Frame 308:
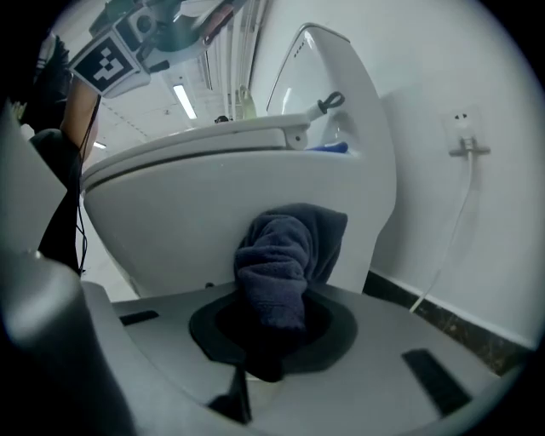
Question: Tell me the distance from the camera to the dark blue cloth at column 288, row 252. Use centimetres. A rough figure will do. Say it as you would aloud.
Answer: Nine centimetres.

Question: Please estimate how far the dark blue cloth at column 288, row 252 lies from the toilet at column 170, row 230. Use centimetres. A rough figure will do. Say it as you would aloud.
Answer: Ten centimetres.

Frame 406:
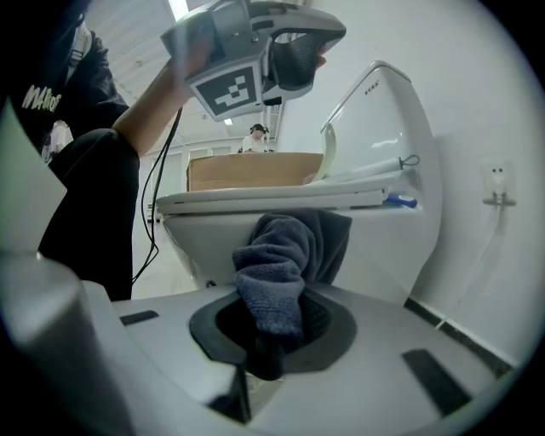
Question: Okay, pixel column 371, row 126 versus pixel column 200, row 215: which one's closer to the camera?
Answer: Pixel column 200, row 215.

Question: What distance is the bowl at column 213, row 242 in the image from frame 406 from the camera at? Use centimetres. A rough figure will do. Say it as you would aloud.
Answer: Twelve centimetres.

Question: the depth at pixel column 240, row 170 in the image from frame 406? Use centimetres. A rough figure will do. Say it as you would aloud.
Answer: Fifty-three centimetres.

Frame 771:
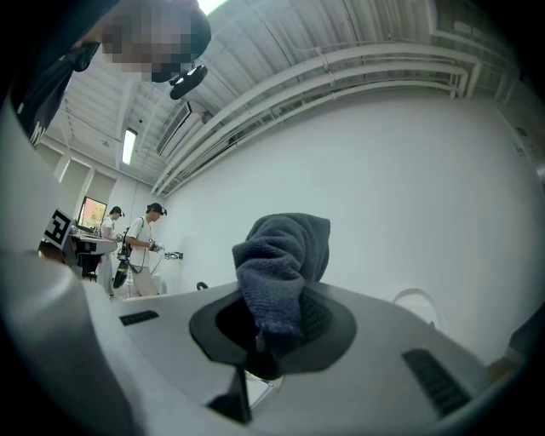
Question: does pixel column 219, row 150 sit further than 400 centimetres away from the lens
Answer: No.

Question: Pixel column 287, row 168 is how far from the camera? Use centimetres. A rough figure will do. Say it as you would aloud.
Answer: One hundred three centimetres.

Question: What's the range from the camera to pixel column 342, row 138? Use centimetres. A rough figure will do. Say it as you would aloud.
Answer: Eighty-five centimetres.

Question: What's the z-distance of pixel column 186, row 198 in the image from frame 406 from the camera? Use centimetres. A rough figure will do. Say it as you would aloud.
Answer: Twelve centimetres.

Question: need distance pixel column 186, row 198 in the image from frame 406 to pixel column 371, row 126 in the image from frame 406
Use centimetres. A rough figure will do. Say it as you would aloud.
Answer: Thirty-five centimetres.

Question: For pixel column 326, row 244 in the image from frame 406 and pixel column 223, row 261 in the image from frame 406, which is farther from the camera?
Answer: Pixel column 223, row 261 in the image from frame 406.

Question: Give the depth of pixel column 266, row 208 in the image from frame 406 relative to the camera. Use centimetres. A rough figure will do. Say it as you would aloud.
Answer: Twelve centimetres.

